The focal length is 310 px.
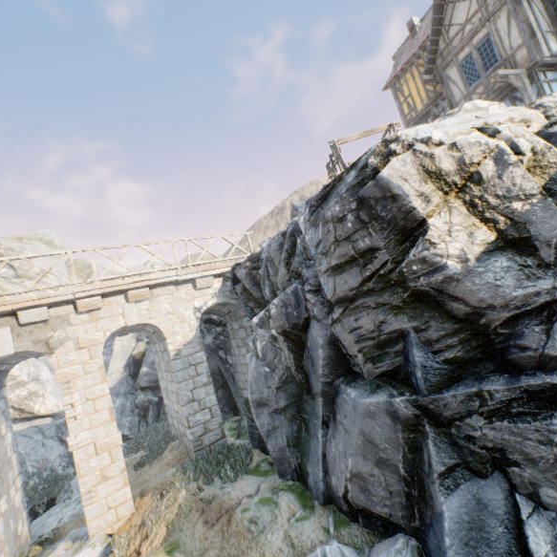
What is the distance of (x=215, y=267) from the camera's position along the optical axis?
11536 millimetres

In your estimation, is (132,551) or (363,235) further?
(132,551)

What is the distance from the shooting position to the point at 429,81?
1535cm

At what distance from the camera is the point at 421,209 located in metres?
5.08

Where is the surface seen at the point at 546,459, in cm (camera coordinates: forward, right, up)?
(417, 373, -251)

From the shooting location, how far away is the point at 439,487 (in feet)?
15.6

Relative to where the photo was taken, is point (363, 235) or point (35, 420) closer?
point (363, 235)

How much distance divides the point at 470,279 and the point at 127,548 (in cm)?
953

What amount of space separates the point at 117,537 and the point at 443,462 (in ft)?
27.8

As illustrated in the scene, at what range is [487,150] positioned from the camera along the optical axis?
4722 mm

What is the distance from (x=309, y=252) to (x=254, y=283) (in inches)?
137

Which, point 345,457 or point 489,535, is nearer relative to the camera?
point 489,535

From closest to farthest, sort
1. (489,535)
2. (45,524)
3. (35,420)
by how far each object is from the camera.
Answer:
(489,535) < (45,524) < (35,420)

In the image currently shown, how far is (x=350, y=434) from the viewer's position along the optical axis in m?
5.93

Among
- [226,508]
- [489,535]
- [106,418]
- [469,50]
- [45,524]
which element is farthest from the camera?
[469,50]

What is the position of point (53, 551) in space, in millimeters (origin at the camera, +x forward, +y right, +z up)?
(8644, -6138, -7488)

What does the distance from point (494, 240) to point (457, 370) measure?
2.23m

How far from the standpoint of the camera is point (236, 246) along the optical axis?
40.1 ft

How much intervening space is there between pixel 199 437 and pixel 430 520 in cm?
739

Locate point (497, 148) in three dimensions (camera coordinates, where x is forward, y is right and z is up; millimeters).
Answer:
(4656, 3423, 2029)

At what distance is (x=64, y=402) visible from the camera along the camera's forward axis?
8.68 m

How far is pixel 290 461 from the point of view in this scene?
795cm

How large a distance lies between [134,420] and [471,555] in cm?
2001
